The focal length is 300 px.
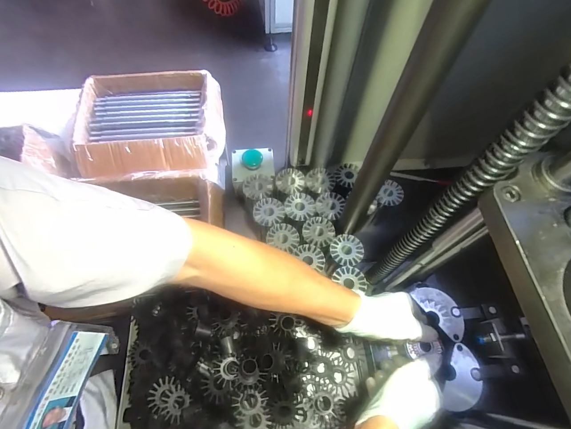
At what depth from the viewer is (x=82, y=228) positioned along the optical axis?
9.09 inches

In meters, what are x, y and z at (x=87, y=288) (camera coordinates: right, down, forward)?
(-0.155, 0.057, 0.237)

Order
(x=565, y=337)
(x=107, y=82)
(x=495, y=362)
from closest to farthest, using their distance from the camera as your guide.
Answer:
(x=565, y=337) < (x=495, y=362) < (x=107, y=82)

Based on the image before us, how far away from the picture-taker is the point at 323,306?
1.159 ft

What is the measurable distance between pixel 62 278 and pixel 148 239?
68 mm

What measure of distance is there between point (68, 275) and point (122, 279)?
0.124 feet

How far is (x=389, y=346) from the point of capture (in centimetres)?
46.3

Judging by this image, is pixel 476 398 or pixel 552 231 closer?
pixel 552 231

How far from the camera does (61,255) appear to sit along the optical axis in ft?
0.717

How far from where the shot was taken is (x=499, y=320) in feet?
1.470

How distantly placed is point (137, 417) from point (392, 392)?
37.4 centimetres

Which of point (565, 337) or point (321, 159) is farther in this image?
point (321, 159)

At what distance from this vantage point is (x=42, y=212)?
0.697ft

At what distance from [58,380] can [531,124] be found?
394 mm

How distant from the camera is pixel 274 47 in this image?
2.159m

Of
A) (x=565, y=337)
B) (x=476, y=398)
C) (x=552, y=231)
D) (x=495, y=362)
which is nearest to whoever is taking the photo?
(x=565, y=337)

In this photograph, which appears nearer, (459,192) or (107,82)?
(459,192)

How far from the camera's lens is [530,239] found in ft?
0.661

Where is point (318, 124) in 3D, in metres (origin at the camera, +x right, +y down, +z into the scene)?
(0.054, -0.145, 0.491)

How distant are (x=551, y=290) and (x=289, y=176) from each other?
0.407 meters

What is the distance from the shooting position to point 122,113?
2.392 feet

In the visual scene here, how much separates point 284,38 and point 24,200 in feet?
7.433

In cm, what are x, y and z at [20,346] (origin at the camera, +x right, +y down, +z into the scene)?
(-21.6, 10.7, 24.8)
